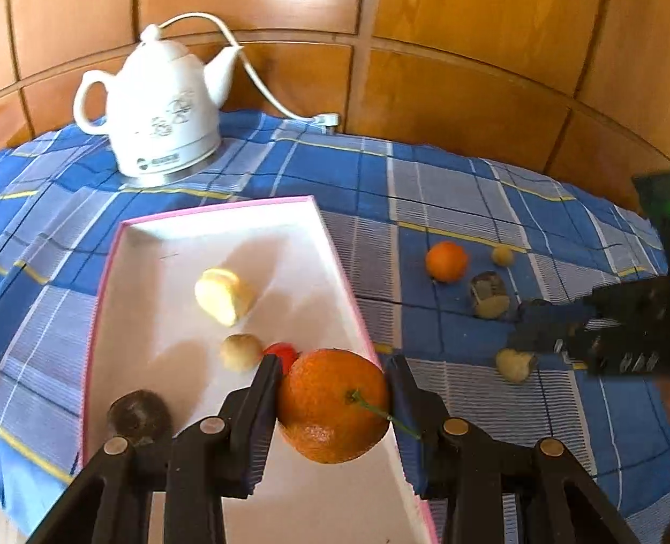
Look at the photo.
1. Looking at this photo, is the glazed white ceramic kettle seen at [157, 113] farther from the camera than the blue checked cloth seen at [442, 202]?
no
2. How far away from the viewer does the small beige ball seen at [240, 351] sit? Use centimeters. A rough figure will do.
That's 20 cm.
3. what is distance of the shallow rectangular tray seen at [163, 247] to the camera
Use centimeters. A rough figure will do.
The camera is 28 cm from the shallow rectangular tray seen at [163, 247].
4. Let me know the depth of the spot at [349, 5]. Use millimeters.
363 mm from the camera.
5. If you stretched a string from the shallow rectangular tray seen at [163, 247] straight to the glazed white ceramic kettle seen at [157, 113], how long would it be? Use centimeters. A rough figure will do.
16 cm or so.
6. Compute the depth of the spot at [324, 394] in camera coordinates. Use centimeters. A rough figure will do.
Roughly 9 cm from the viewpoint.
